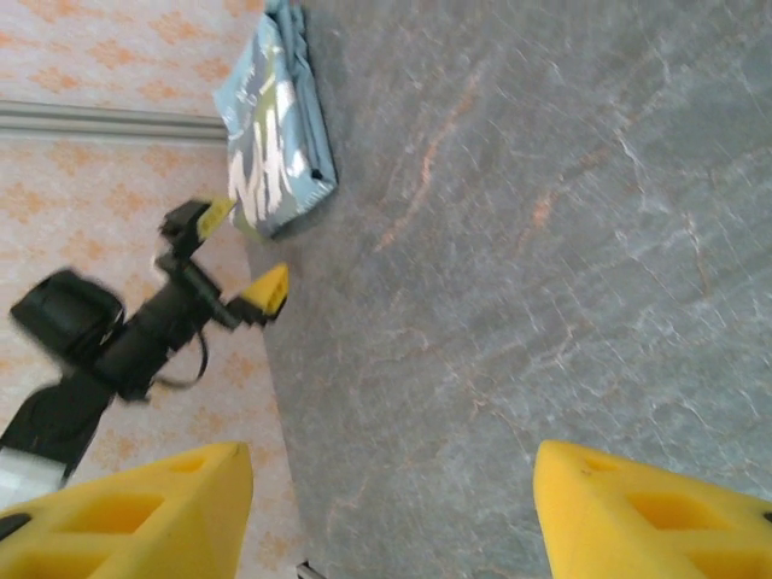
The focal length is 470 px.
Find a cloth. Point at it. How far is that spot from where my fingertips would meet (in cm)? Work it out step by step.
Where the fingertips would meet: at (392, 462), depth: about 9.3 cm
Cloth: at (280, 157), depth: about 50.6 cm
Forward = object depth - fingertip depth = 50.6 - 9.3 = 41.3 cm
Right of the fingertips: about -11.9 cm
Down from the fingertips: about -17.3 cm
Total distance = sqrt(forward^2 + right^2 + down^2) = sqrt(41.3^2 + (-11.9)^2 + (-17.3)^2) = 46.3 cm
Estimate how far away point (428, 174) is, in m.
0.37
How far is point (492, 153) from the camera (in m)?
0.31
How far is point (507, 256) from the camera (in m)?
0.31
